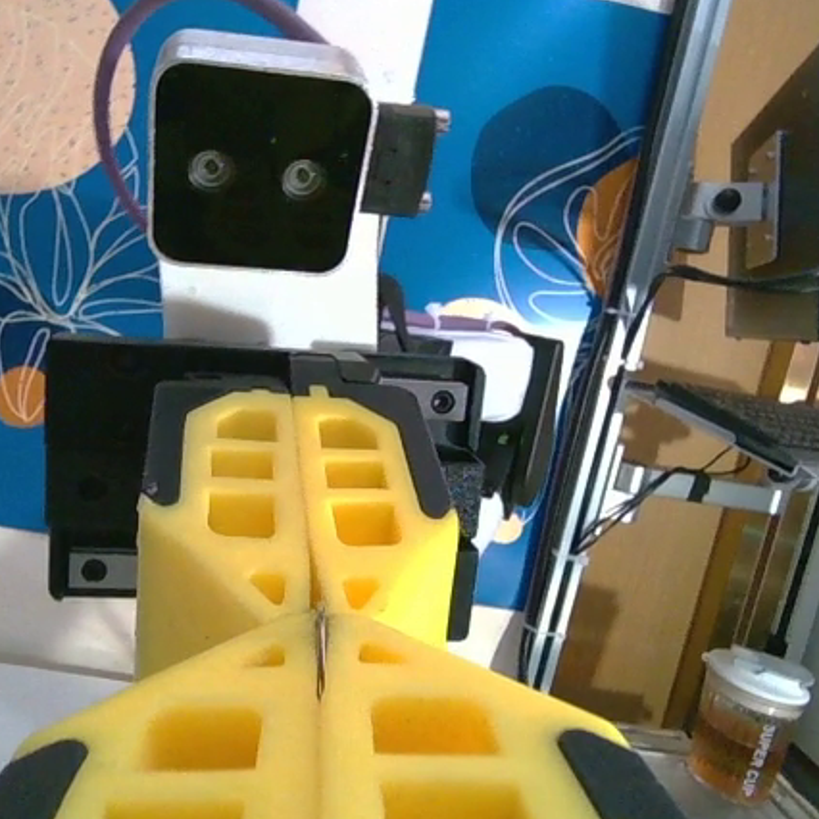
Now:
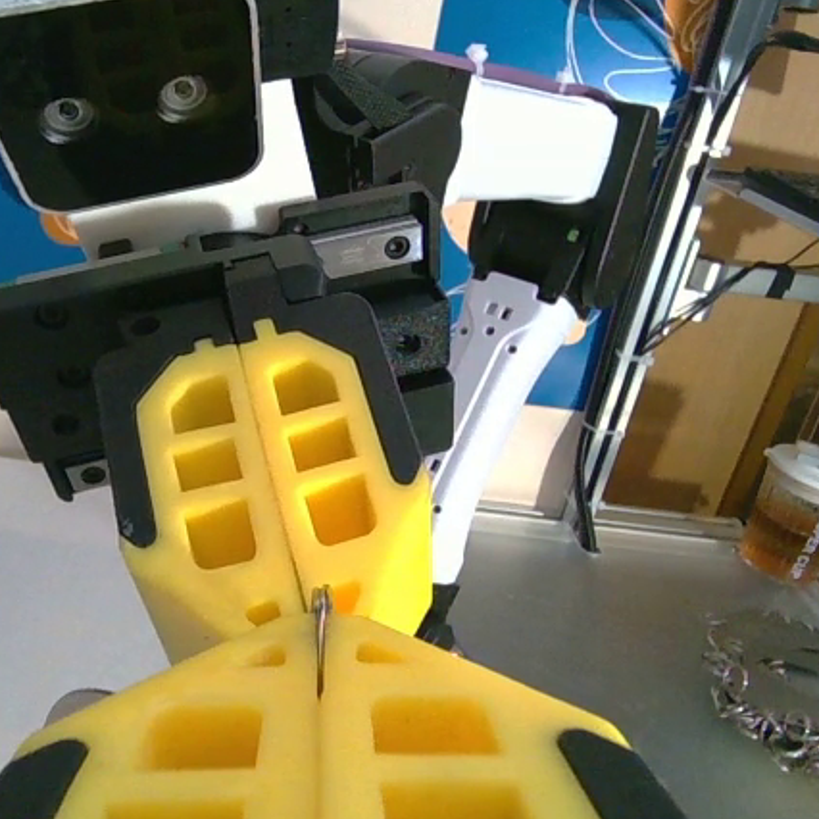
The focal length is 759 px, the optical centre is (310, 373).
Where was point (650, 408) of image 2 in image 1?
[587, 613]
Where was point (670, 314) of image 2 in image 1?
[600, 514]
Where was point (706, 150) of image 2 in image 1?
[622, 364]
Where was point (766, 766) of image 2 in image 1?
out of view
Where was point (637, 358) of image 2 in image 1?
[573, 557]
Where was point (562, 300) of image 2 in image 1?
[496, 496]
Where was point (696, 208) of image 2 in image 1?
[618, 415]
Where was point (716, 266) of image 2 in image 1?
[639, 469]
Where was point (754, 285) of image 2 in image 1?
[675, 488]
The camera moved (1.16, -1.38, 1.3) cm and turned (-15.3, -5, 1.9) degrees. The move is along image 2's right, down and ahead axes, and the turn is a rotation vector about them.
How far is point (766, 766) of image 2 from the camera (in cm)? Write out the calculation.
Match in image 1: out of view, so can't triangulate
Depth by eye ≈ 55.4 cm
